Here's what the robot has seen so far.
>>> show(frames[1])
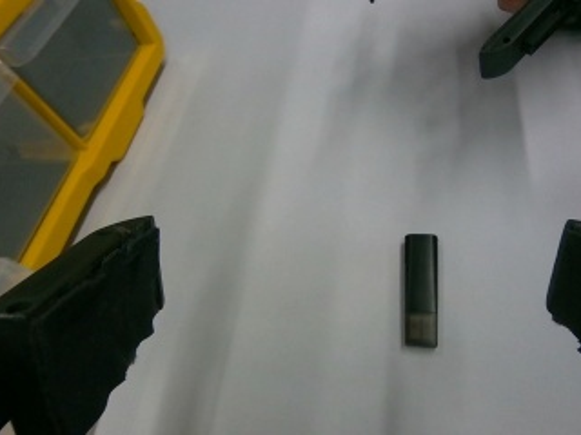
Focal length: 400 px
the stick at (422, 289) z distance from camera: 8.1 inches
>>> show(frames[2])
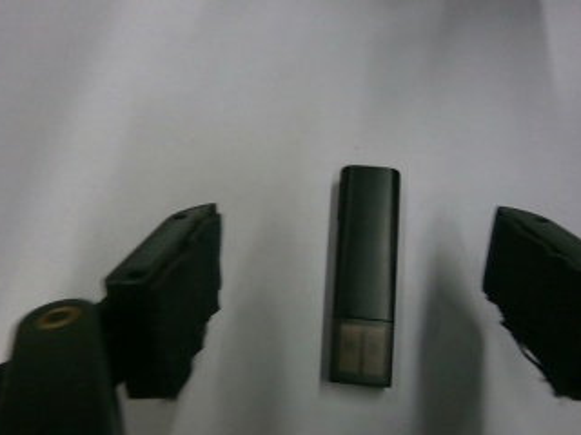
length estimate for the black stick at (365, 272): 2.3 inches
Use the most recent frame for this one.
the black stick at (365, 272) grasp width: 0.6 inches
